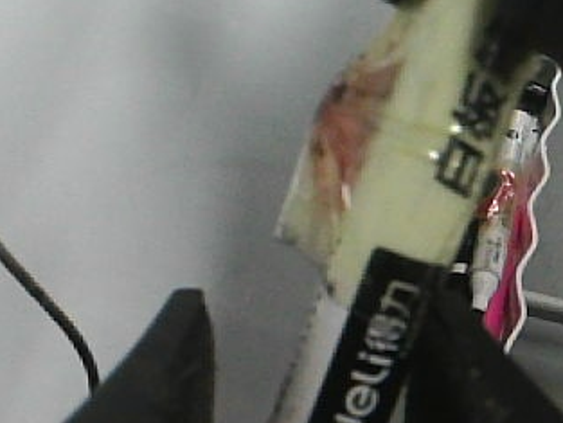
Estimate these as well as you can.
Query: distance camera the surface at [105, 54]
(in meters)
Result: Approx. 0.228 meters
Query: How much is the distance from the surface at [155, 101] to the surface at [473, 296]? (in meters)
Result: Approx. 0.237 meters
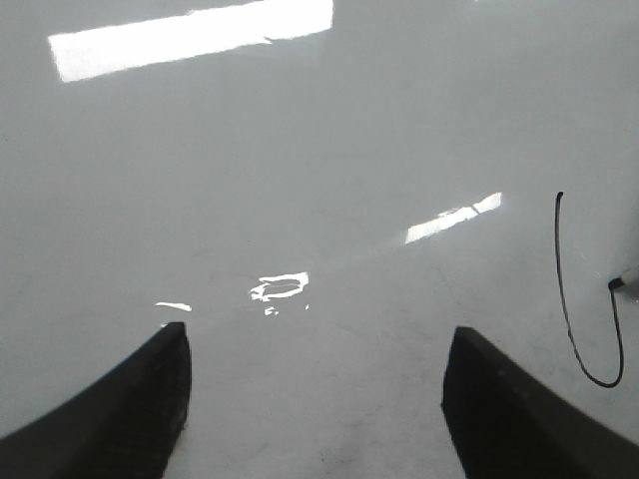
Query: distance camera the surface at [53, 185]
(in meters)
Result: Approx. 0.177 meters
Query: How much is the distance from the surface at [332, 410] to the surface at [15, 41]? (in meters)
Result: Approx. 0.184 meters
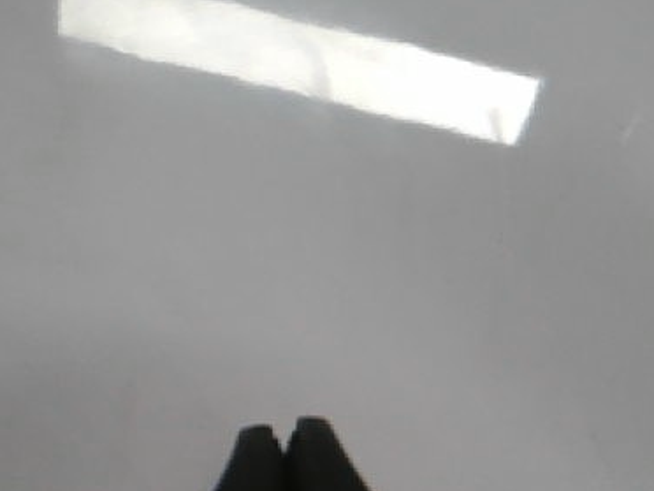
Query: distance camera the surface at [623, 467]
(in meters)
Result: Approx. 0.200 meters
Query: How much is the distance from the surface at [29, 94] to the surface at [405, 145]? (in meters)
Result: Approx. 0.087 meters
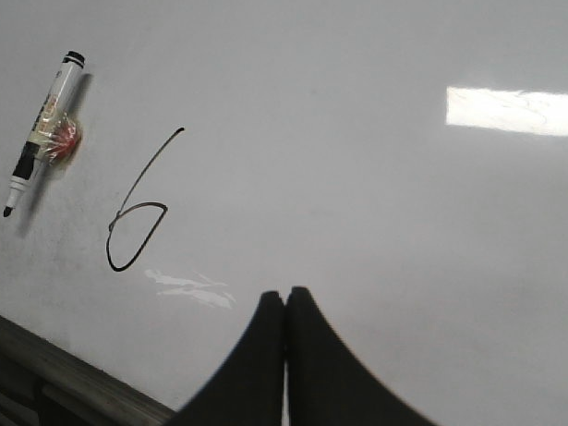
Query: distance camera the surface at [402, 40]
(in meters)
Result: Approx. 0.262 meters
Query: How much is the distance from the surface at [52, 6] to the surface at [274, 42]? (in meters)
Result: Approx. 0.285 meters
